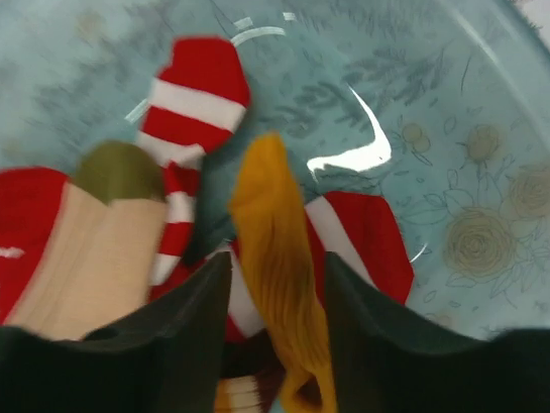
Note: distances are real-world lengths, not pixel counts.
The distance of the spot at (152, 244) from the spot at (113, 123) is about 10.4 cm.
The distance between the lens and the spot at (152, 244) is 17.4 cm.
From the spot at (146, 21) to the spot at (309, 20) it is 9.6 cm.
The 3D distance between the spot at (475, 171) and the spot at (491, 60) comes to 6.0 cm.
